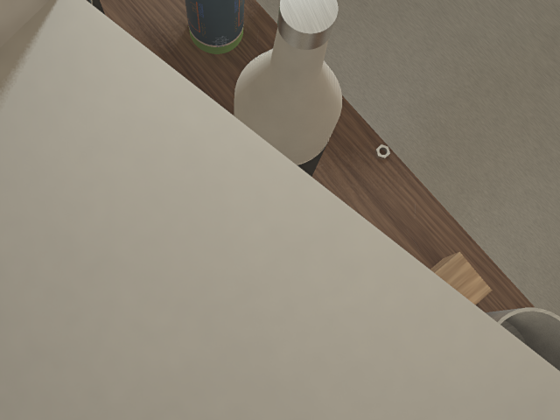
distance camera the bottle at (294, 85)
14.0 in
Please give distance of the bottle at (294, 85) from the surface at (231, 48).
11.2 in
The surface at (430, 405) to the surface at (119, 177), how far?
7.1 in
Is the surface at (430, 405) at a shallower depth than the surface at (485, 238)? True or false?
true
